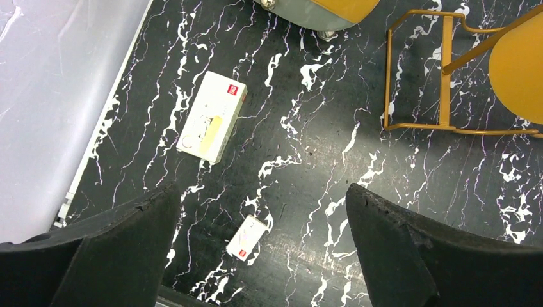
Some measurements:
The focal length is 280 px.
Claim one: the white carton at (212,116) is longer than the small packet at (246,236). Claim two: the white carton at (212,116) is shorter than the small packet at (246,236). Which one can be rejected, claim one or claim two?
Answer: claim two
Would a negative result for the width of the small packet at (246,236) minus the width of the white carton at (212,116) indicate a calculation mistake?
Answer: no
